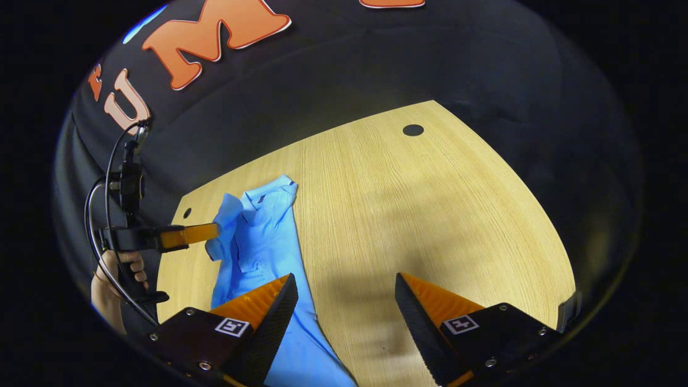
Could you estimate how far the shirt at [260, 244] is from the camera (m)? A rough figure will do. ~0.37 meters
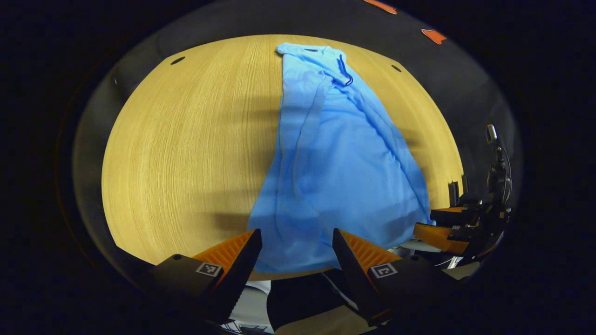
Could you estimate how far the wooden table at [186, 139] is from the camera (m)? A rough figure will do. ~0.18 meters
